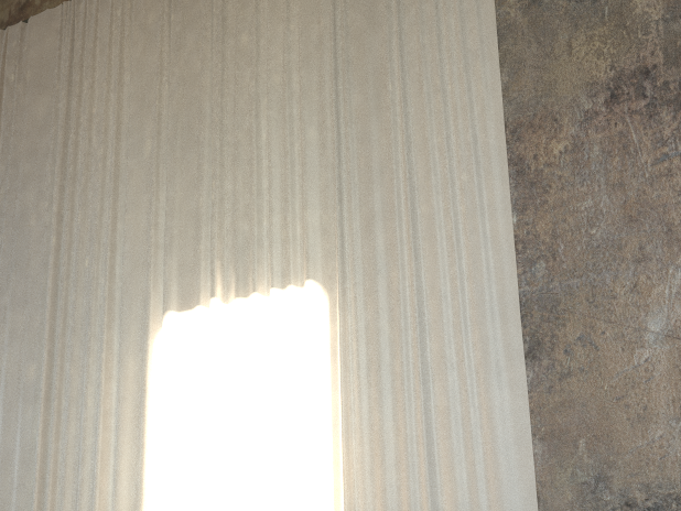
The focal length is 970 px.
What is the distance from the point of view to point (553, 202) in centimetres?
816

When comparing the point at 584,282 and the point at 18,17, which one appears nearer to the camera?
the point at 584,282

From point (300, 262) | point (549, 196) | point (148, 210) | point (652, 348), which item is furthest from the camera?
point (148, 210)

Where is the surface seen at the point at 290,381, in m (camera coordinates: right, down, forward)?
(-0.45, 1.12, 8.57)

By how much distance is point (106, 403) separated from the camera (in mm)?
9524

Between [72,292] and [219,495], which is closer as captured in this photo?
[219,495]

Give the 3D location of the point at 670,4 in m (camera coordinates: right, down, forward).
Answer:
(2.71, -2.04, 8.28)

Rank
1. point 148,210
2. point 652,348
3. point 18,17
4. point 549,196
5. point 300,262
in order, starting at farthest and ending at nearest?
point 18,17 → point 148,210 → point 300,262 → point 549,196 → point 652,348

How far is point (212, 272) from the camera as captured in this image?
30.7 ft

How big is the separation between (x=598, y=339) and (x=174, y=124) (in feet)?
16.7

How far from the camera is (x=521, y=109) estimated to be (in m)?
8.61

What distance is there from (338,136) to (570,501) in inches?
158

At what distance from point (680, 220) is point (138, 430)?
5248 millimetres

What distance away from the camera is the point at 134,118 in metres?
10.7

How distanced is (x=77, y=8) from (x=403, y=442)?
6905 mm

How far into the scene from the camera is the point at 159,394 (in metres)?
9.33

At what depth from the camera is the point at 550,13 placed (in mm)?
8820

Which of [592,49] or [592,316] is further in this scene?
[592,49]

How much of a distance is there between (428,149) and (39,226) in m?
4.67

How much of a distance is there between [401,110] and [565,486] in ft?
12.1

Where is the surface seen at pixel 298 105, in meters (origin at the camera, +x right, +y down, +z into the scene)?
(-0.41, -1.44, 9.68)

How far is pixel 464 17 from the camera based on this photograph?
9055 mm

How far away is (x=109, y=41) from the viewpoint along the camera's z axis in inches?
444
